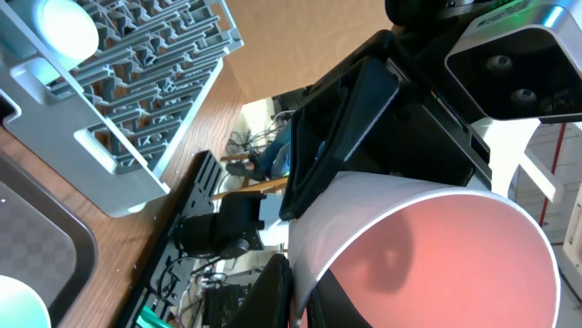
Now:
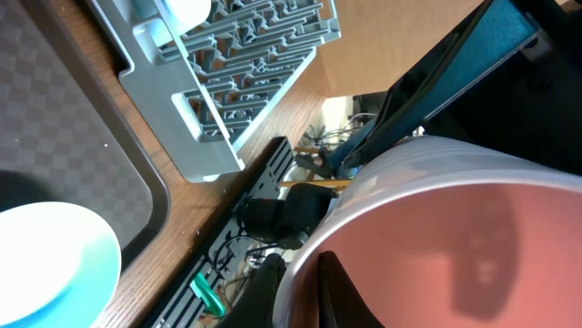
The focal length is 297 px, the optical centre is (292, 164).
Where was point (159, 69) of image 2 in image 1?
[52, 109]
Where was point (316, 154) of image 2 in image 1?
[247, 159]
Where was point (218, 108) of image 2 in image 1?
[130, 136]
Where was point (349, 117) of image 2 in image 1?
[272, 117]
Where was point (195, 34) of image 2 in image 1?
[89, 64]
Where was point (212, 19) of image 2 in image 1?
[104, 46]
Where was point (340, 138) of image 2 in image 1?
[267, 139]
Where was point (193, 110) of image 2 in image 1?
[101, 144]
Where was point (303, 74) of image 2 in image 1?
[214, 86]
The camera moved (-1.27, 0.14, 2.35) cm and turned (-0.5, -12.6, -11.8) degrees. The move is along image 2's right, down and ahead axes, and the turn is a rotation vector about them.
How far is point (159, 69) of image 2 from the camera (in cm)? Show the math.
Same point in image 1: (52, 109)
Lens distortion: small
Without the rotation = (52, 109) rotated by (0.5, 12.6, 11.8) degrees = (158, 78)
Parallax in y = 78 - 69 = 9 px, too small to triangulate
Depth by eye ~ 29.5 cm
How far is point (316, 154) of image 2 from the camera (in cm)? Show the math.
Same point in image 1: (247, 159)
Lens distortion: small
Without the rotation = (247, 159) rotated by (0.5, 12.6, 11.8) degrees = (314, 154)
Parallax in x = 314 - 316 = -2 px, too small to triangulate
Depth by eye ~ 215.9 cm
